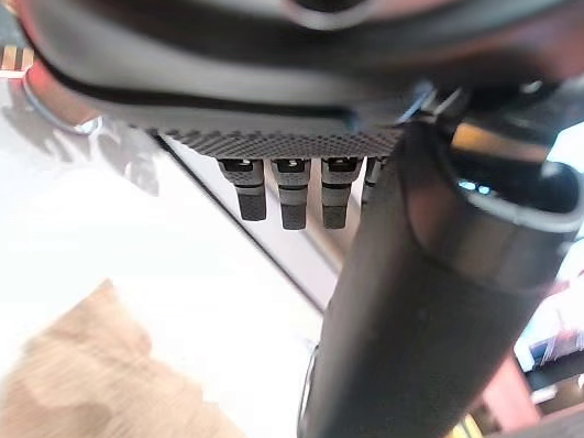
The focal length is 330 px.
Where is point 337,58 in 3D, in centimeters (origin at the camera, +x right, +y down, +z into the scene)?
(0.6, -2.2, 4.8)

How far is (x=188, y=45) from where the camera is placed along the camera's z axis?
0.051 meters

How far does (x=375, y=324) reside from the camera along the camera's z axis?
6.8 cm

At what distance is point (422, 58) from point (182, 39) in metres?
0.034

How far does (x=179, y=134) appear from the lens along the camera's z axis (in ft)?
0.235

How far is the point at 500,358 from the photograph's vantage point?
64 millimetres

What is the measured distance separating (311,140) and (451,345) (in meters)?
0.051

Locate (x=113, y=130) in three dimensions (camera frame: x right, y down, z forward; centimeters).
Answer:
(-60.5, -29.9, 119.9)

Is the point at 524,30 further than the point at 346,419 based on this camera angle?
No

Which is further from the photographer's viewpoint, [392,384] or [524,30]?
[392,384]

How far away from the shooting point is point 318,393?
0.093 metres

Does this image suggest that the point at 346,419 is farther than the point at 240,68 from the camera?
Yes

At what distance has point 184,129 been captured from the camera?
0.068 meters

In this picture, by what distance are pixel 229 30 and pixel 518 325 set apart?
0.227ft

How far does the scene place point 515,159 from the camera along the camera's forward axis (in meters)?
0.056

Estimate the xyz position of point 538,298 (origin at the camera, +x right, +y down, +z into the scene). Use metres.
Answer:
(0.044, 0.014, 0.057)

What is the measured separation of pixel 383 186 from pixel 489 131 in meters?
0.020

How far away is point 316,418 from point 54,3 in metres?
0.107

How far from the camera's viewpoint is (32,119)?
35.91 inches

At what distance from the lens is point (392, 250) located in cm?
6.2

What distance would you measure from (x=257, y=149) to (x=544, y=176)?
6.0 centimetres
